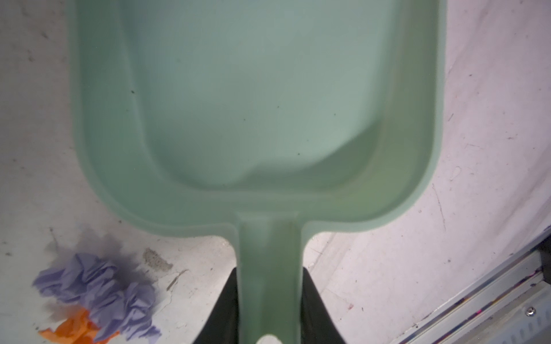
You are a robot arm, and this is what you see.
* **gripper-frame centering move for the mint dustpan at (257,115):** 0.6 centimetres left, then 6.6 centimetres up
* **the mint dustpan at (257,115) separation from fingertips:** 7.7 centimetres
